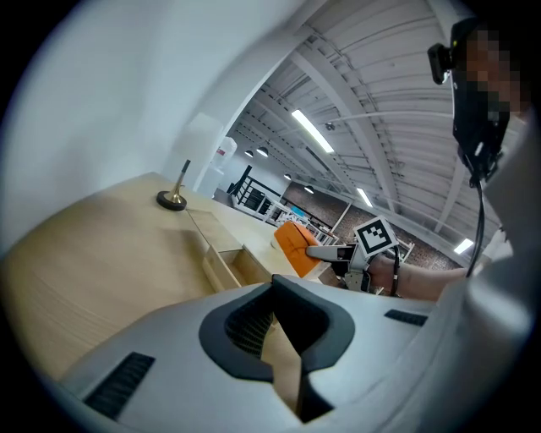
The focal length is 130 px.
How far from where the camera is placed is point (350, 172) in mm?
3638

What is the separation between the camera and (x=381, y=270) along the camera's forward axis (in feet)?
0.635

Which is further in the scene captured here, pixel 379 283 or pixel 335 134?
pixel 335 134

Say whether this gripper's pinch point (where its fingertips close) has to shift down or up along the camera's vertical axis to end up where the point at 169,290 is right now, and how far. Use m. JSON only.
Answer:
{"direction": "down", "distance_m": 0.100}

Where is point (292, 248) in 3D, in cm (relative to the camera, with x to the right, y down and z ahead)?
(5.0, 8.8, 31.7)

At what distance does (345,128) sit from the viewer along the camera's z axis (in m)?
2.130

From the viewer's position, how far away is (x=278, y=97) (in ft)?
7.517

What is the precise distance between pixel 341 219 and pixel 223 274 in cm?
484.2

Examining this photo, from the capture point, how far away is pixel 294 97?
6.836 feet

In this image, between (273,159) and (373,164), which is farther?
(273,159)

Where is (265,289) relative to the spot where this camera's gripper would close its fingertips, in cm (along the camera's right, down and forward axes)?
(-1.4, 0.7, -1.8)

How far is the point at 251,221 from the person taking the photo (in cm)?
85.8

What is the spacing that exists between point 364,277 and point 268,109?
358.8 cm

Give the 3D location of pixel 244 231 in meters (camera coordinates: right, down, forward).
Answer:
(-0.147, 0.092, 0.661)

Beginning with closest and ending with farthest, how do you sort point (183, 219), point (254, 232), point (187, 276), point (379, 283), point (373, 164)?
point (379, 283) → point (187, 276) → point (183, 219) → point (254, 232) → point (373, 164)

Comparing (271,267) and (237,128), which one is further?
(237,128)

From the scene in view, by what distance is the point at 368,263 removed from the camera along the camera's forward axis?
0.204 metres

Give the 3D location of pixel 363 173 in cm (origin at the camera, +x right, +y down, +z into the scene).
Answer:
(267.2, -119.0, 319.1)

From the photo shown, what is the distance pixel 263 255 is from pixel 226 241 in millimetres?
242

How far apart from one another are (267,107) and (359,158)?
2.634 m

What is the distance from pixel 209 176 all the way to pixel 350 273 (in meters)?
1.761

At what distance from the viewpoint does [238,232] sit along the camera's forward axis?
0.609 m

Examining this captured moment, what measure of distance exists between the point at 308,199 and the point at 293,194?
0.663m

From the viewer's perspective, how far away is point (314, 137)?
7.122ft

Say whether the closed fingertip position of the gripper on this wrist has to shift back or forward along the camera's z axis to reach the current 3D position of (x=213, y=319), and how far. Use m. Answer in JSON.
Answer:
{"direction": "back", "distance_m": 0.059}

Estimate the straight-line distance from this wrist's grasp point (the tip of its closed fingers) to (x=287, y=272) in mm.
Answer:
467

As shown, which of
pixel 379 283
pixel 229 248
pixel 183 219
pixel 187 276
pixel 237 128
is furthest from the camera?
pixel 237 128
